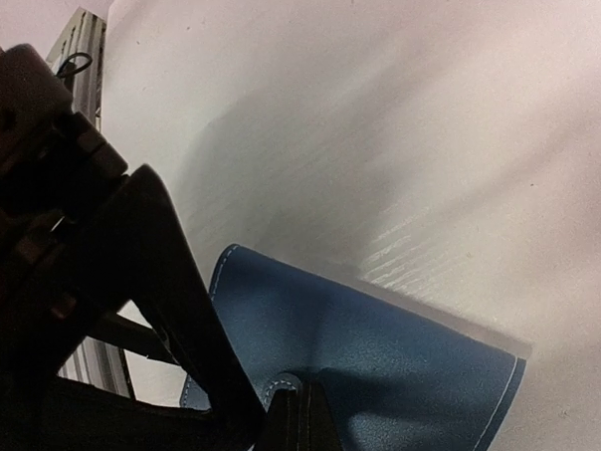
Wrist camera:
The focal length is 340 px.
The distance between the lens and pixel (387, 348) is 9.0 centimetres.
From the viewpoint of this photo, pixel (522, 360) is 7.6 centimetres away.
Measured from the camera, pixel (353, 438) is 8.7 centimetres away.
From pixel (269, 127) to pixel (222, 406) it is 10.7 centimetres.
